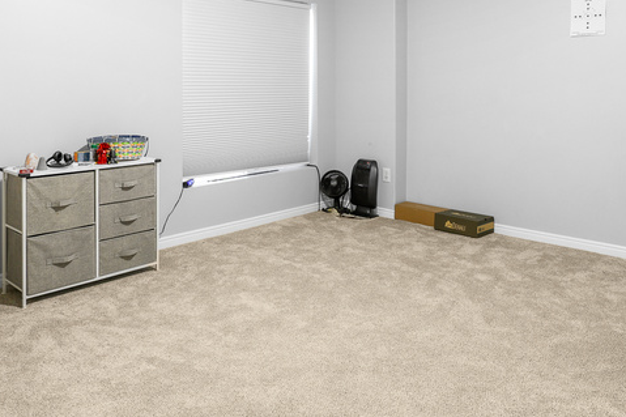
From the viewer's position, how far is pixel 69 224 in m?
3.36

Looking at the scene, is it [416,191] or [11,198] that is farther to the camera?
[416,191]

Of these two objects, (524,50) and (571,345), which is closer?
(571,345)

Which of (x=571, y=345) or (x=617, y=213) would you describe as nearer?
(x=571, y=345)

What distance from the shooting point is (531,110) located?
15.7 ft

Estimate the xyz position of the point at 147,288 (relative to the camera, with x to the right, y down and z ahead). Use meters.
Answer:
(-1.02, 0.47, 3.58)

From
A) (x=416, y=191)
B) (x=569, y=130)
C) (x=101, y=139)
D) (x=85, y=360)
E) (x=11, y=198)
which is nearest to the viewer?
(x=85, y=360)

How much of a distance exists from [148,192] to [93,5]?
4.39ft

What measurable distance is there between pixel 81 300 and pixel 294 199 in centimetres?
259

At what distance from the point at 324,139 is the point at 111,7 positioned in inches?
100

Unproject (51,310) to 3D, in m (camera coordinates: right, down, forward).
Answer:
(-1.43, 0.54, 3.18)

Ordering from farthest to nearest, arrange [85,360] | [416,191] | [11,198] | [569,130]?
[416,191]
[569,130]
[11,198]
[85,360]

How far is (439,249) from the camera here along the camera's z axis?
15.0ft

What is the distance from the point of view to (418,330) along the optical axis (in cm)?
312

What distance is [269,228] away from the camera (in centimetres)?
511

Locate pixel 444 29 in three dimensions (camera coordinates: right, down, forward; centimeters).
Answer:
(114, -158, 511)

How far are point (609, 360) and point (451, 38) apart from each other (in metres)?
3.08

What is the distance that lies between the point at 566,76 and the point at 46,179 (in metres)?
3.77

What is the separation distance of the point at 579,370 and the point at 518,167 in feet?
8.05

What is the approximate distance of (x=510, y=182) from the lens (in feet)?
16.4

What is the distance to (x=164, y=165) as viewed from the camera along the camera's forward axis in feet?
14.4

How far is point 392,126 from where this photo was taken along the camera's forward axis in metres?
5.40

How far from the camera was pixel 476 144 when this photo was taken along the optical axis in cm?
513
